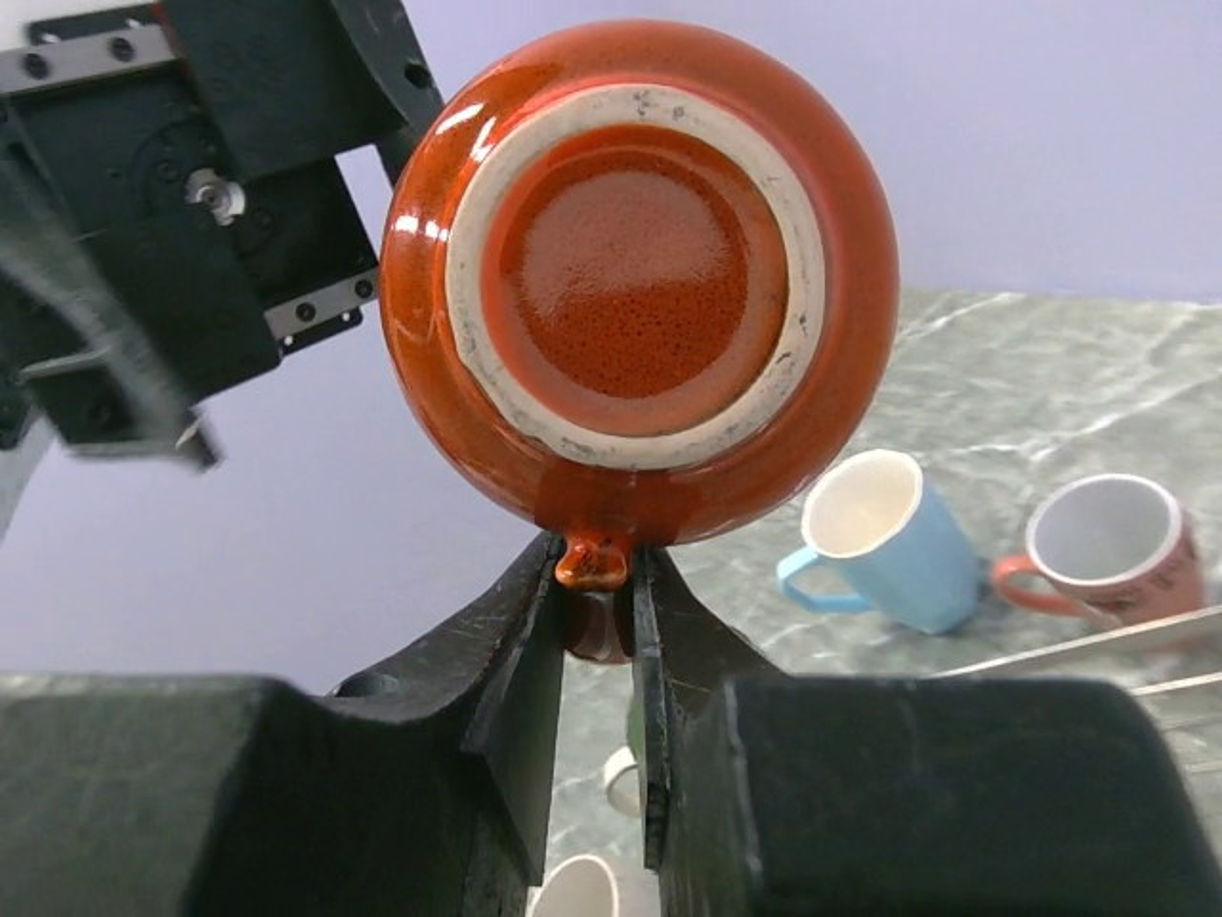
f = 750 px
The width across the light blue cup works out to 0.11 m.
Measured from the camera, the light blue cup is 0.44 m away.
